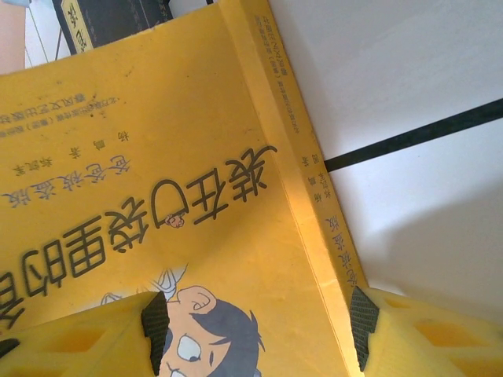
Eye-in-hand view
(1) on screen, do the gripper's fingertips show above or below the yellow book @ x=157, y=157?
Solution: below
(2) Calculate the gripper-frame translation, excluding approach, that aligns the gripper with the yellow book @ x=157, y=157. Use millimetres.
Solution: left: 36 millimeters, up: 33 millimeters
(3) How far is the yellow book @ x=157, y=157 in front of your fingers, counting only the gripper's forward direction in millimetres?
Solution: 39 millimeters
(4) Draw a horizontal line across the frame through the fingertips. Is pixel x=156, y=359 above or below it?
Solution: below
